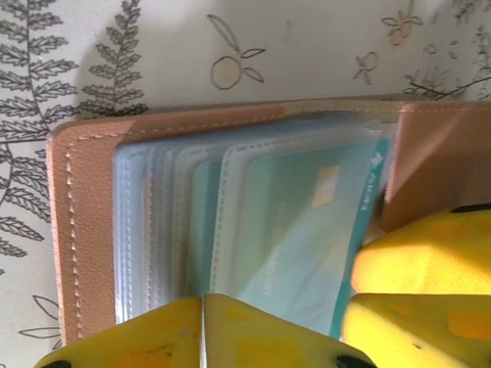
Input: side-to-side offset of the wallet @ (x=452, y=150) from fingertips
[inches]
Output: Right by 3.3 inches.
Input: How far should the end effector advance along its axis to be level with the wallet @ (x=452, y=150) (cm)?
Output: 5.3 centimeters.
